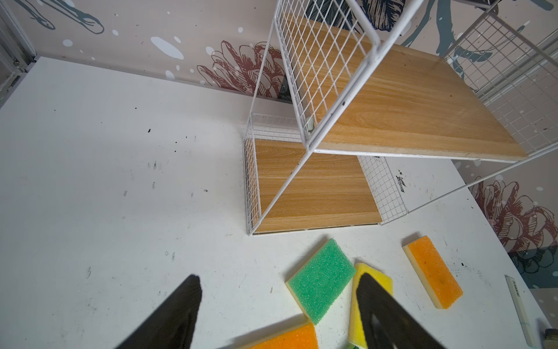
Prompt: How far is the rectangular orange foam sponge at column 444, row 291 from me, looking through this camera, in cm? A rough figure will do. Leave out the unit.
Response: 39

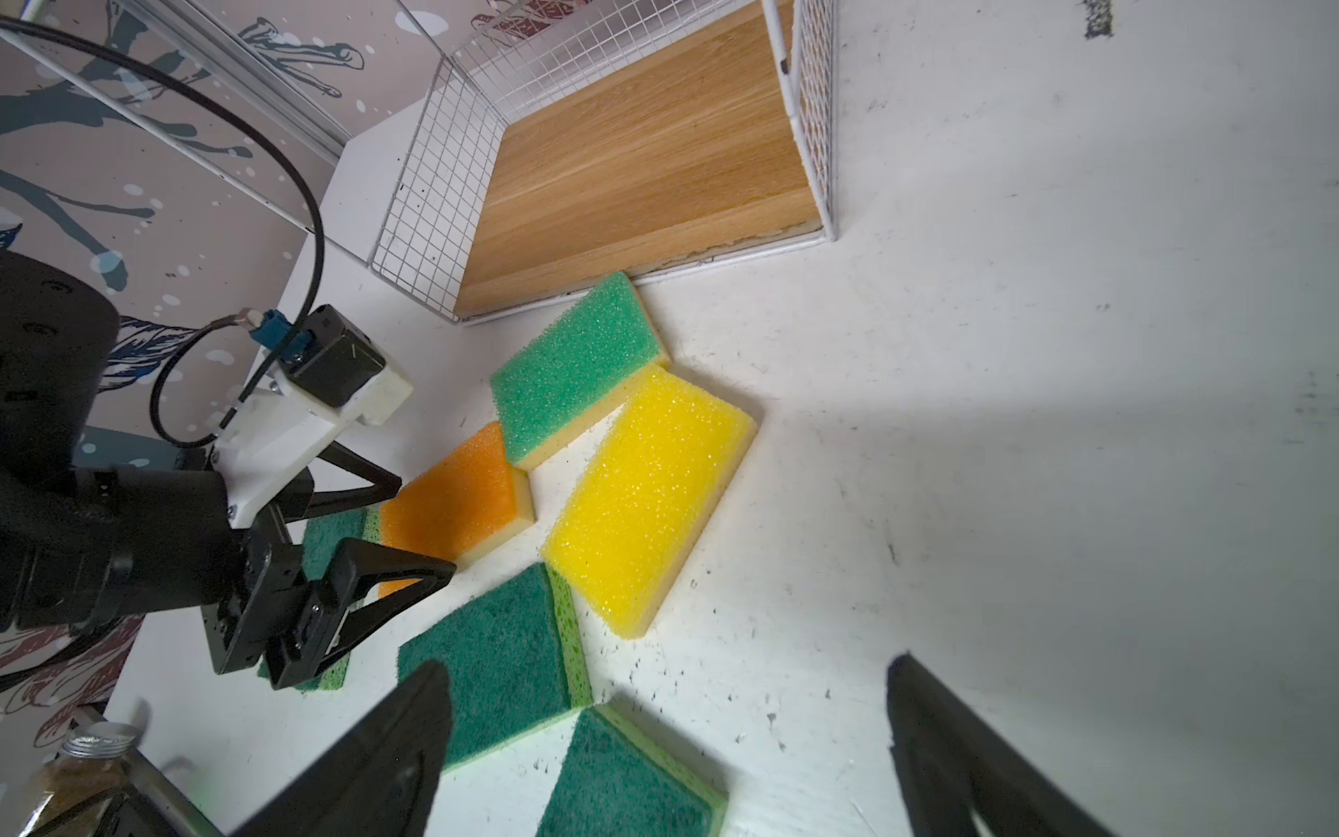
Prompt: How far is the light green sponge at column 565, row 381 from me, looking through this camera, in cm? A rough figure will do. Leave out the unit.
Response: 29

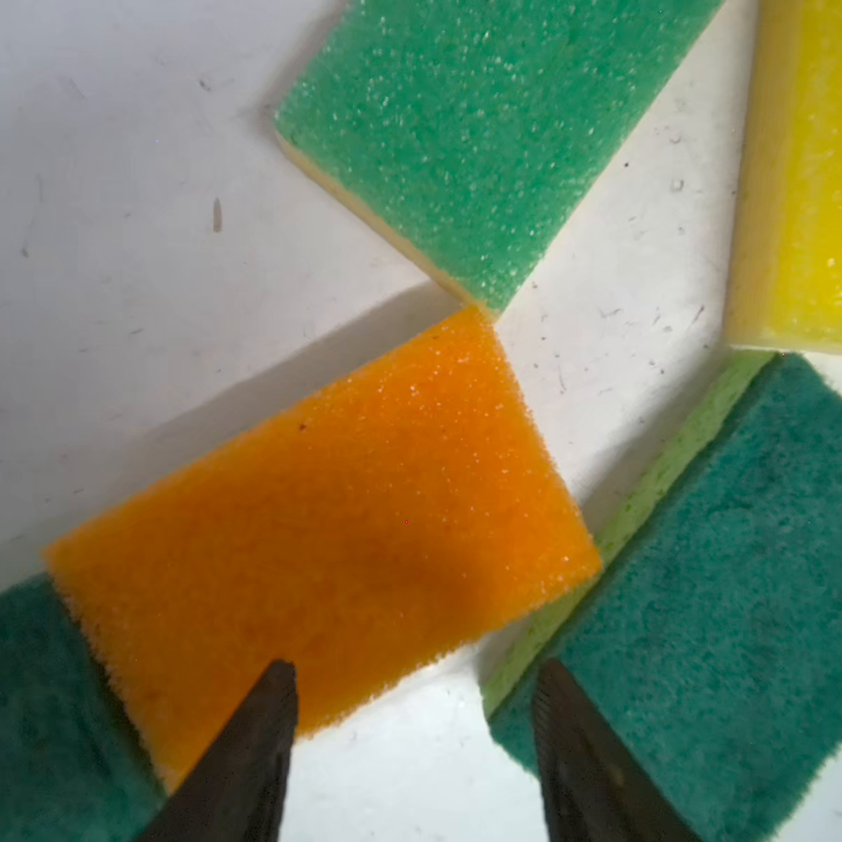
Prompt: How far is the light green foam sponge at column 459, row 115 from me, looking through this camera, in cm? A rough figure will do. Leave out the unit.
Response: 11

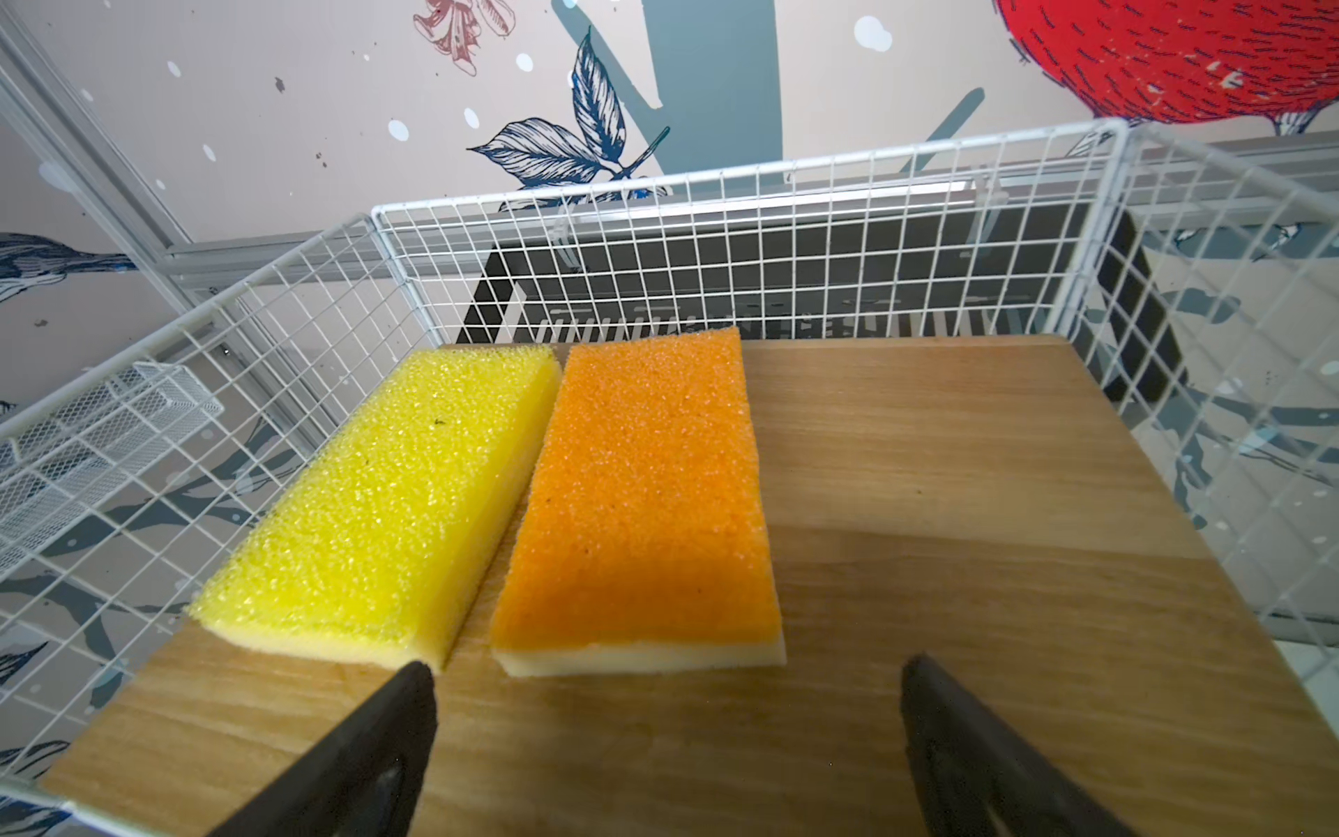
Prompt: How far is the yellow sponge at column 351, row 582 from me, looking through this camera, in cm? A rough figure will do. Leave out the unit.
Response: 12

